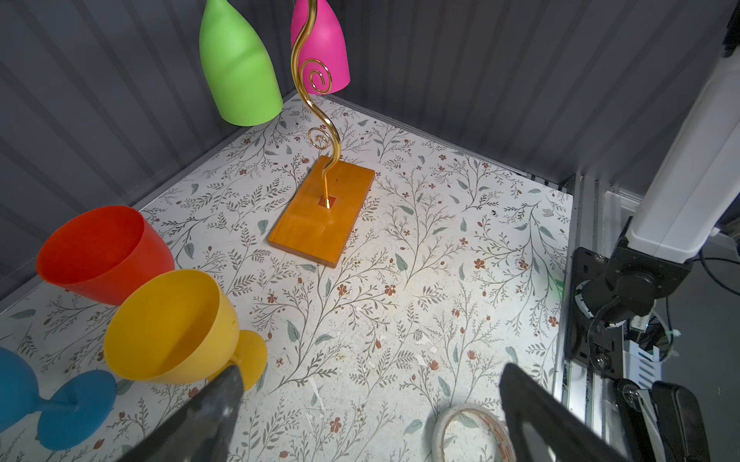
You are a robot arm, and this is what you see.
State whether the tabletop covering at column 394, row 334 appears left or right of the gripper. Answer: right
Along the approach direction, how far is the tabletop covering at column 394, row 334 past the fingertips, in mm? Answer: 211 millimetres
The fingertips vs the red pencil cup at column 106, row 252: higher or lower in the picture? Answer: lower
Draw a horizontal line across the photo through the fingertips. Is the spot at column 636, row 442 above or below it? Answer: below
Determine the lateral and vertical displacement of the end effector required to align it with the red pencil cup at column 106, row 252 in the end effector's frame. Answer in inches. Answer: left: 11.3 inches; down: 2.3 inches
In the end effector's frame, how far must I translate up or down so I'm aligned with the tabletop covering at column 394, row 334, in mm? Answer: down: 205 millimetres
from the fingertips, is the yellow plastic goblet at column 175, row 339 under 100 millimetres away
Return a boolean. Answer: false
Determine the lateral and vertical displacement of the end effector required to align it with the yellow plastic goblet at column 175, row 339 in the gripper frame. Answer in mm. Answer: left: 194 millimetres; down: 121 millimetres
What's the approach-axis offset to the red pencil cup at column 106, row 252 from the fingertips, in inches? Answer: 7.4 inches
